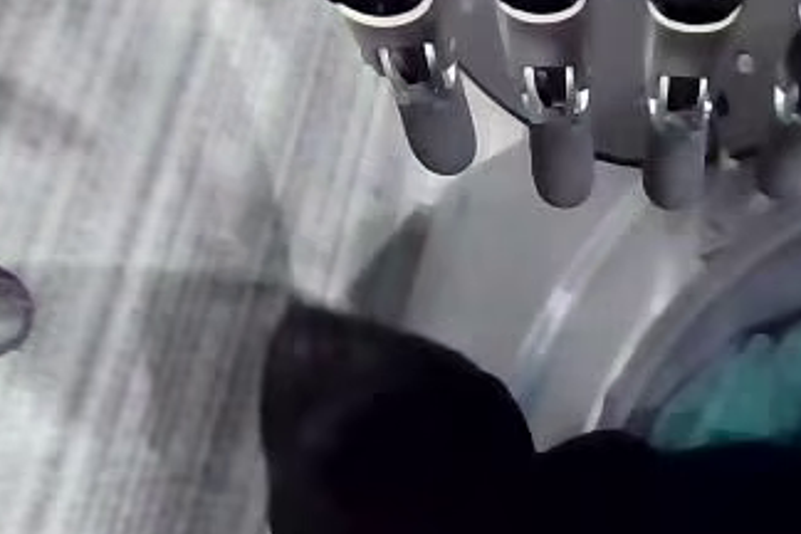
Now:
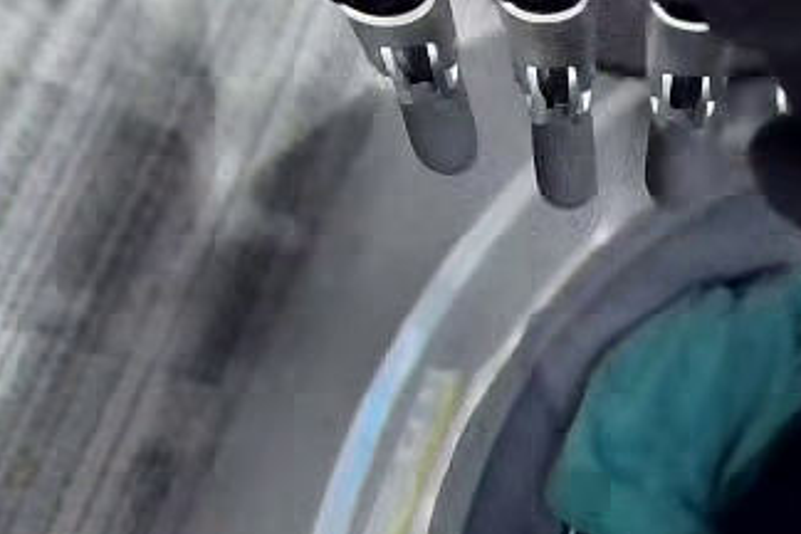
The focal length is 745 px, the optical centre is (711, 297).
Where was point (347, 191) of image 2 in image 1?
[413, 305]
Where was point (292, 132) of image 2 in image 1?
[358, 260]
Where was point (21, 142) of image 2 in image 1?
[131, 320]
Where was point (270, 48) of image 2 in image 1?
[328, 190]
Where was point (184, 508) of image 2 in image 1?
out of view
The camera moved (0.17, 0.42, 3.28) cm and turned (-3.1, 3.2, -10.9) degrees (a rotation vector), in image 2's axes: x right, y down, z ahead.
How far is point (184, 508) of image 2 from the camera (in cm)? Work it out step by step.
Same point in image 1: out of view, so can't triangulate
Depth ≈ 48.9 cm
